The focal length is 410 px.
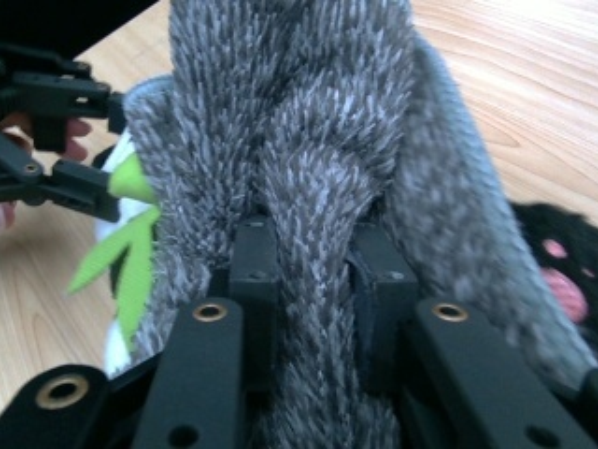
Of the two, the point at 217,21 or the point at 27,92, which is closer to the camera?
the point at 217,21

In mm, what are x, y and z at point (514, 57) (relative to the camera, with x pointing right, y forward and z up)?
(146, 285, 114)

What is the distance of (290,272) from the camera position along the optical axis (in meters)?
0.082

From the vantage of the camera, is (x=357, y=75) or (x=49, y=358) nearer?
(x=357, y=75)

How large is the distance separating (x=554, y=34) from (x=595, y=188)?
130mm

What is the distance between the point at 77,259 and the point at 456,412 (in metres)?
0.277

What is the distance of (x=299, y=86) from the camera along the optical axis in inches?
3.55

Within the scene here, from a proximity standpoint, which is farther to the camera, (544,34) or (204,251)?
(544,34)

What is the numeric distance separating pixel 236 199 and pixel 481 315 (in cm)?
5.4

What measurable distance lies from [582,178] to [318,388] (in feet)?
0.714

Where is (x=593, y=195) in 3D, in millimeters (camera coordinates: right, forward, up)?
(153, 221, 15)

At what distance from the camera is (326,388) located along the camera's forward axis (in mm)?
77

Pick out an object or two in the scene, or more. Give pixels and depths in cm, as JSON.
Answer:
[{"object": "grey furry cloth", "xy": [298, 113], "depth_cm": 8.9}]

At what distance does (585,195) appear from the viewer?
0.222 meters

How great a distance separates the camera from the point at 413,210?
9.1 cm

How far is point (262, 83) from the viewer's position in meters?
0.088

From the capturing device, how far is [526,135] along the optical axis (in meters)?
0.249

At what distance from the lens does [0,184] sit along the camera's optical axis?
0.159 metres
